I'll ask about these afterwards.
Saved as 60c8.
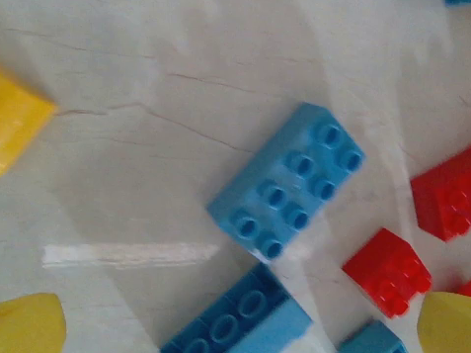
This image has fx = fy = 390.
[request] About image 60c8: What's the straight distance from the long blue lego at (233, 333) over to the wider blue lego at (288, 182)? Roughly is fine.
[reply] 7 centimetres
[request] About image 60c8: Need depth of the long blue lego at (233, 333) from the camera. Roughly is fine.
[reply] 16 centimetres
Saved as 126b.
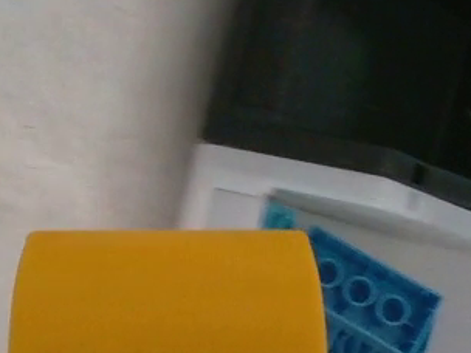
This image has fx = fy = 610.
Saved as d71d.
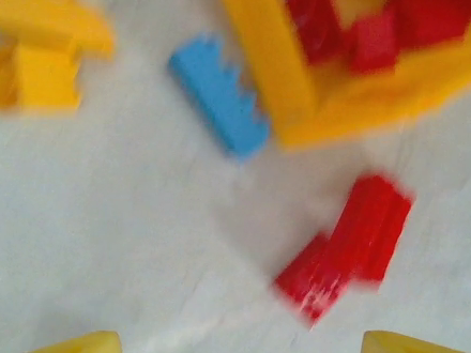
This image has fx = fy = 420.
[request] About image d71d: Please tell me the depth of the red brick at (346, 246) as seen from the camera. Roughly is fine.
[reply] 24 centimetres
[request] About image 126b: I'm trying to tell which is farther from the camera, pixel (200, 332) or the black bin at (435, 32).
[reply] the black bin at (435, 32)
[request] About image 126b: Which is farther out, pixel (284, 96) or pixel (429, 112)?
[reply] pixel (429, 112)
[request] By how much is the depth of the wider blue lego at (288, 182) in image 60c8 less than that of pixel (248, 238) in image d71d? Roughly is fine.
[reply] 10 centimetres
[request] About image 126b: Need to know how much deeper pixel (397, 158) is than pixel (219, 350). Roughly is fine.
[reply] 15 centimetres
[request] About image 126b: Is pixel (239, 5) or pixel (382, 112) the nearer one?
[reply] pixel (239, 5)
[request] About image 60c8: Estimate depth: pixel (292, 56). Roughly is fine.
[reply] 16 centimetres
